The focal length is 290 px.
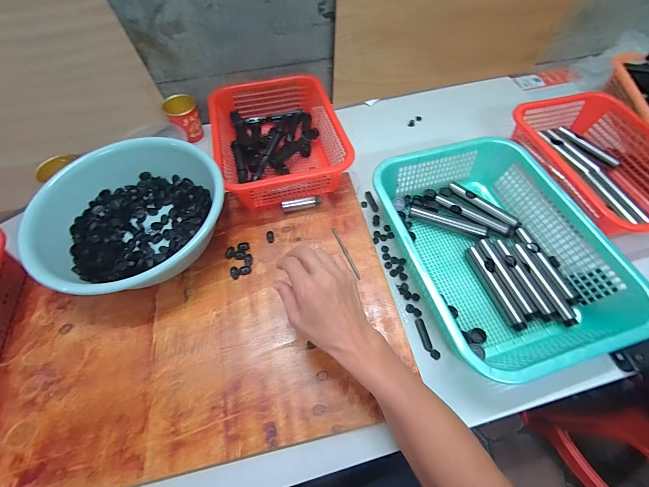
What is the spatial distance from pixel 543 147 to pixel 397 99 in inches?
14.65

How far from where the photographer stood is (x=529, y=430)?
3.092ft

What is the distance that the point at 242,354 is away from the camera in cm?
44.1

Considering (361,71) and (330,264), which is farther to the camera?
(361,71)

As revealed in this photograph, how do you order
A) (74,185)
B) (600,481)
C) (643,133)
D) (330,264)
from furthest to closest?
(600,481) → (643,133) → (74,185) → (330,264)

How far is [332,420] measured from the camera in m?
0.399

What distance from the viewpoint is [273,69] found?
2.187 ft

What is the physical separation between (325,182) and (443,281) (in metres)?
0.281

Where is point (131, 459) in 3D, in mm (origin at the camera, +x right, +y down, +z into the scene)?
(-248, 278, 375)

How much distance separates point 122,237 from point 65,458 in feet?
1.076

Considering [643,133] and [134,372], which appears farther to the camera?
[643,133]

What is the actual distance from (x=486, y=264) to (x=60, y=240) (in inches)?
28.14

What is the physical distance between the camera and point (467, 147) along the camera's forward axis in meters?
0.552

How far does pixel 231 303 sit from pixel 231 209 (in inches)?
7.96

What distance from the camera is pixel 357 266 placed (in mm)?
515

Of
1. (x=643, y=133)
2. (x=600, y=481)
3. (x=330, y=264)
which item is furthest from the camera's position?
(x=600, y=481)

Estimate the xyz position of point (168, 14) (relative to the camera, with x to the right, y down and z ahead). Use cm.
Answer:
(-28.6, -42.0, 53.5)

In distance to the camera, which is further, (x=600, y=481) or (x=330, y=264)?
(x=600, y=481)

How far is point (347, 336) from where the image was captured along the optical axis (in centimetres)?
32.9

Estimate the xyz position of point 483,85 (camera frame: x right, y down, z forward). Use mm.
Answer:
(442, -440, 809)

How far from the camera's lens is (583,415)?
0.808 m

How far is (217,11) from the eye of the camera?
0.549 metres

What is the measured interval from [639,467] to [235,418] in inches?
47.76
